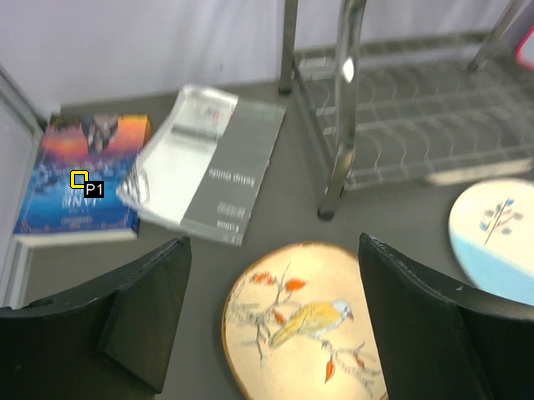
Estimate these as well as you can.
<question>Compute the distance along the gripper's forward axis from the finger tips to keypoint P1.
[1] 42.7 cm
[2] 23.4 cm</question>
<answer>[2]</answer>
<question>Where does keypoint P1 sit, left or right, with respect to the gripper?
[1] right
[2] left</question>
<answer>[2]</answer>
